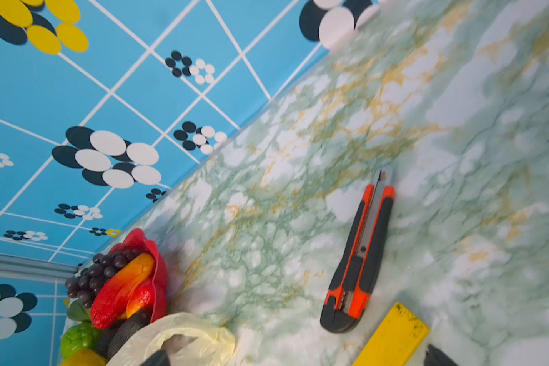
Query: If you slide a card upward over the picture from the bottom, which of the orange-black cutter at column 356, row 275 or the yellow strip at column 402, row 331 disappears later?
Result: the orange-black cutter
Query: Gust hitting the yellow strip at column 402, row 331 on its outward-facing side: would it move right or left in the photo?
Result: left
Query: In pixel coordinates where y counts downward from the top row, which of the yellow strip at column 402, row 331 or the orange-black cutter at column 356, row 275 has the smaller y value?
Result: the orange-black cutter
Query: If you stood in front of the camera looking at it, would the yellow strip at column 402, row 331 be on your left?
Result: yes
